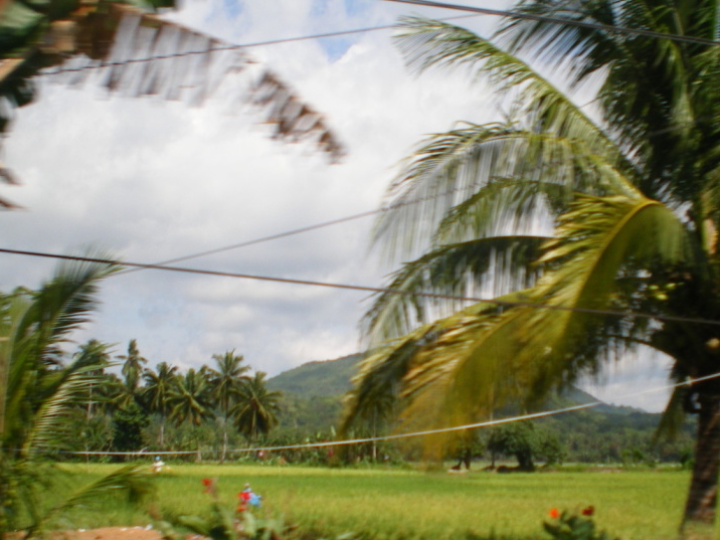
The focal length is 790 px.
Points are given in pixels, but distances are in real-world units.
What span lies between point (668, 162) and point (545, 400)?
236 cm

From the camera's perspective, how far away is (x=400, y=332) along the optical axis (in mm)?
6361

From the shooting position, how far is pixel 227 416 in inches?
772

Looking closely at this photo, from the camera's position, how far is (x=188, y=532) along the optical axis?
20.1ft

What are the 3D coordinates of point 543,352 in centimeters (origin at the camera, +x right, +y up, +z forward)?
(119, -53, 501)

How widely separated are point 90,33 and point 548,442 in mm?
24032

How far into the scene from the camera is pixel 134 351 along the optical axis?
39.1 ft

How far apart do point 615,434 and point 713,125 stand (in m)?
21.4

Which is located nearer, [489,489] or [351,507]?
[351,507]

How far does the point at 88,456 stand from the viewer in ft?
23.4

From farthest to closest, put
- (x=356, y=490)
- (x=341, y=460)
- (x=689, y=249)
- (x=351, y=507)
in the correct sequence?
(x=356, y=490)
(x=351, y=507)
(x=341, y=460)
(x=689, y=249)

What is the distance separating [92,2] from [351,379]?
12.9ft

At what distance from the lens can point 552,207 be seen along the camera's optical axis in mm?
6429

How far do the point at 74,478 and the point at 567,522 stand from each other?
14.0 feet

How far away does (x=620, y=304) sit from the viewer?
6.19 meters

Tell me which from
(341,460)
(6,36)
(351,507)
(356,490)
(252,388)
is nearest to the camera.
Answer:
(6,36)

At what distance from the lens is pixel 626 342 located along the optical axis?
6.73 meters

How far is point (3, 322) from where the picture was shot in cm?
594

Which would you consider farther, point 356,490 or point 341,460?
point 356,490

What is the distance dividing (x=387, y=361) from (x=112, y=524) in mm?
7063

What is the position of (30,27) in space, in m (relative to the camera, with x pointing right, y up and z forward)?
(-1.22, 0.90, 3.06)

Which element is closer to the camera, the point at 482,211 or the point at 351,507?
the point at 482,211

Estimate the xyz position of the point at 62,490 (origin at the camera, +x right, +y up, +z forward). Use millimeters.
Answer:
(-2536, -1889, 6854)
